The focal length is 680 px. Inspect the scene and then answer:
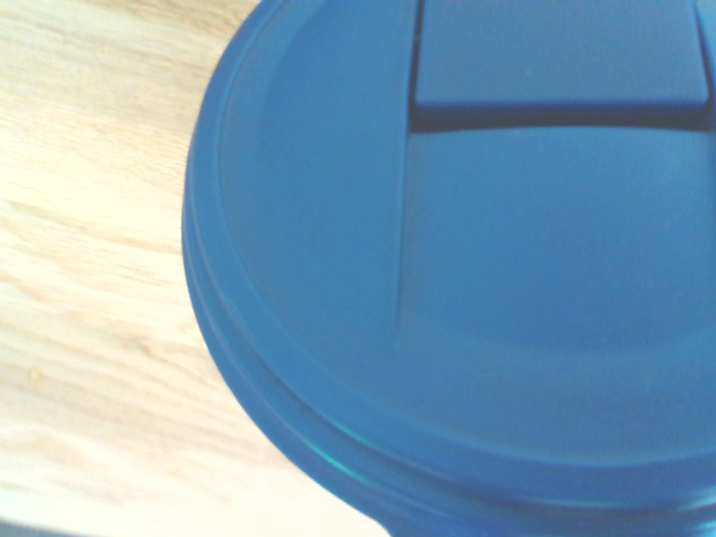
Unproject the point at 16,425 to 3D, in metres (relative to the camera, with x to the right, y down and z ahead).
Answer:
(-0.174, 0.083, 0.348)

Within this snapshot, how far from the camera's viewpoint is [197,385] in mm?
355

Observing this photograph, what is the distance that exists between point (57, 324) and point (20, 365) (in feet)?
0.089

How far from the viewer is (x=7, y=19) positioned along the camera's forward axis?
0.340 meters

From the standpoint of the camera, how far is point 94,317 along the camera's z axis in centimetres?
35.0

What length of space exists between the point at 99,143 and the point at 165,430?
5.95 inches

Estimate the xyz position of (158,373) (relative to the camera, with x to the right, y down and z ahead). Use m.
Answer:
(-0.104, 0.057, 0.353)

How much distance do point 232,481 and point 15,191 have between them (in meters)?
0.185

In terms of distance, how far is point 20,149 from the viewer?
345 mm

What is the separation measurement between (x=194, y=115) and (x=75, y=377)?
0.484ft

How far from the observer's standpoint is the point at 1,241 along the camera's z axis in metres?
0.345

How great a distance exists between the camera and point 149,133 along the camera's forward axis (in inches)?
13.75

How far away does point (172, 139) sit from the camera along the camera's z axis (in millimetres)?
350

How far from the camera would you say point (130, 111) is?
1.142ft

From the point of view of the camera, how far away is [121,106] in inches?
13.69

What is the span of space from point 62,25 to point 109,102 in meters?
0.044

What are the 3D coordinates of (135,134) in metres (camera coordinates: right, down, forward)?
(-0.114, -0.065, 0.349)

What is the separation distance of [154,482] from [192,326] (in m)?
0.084
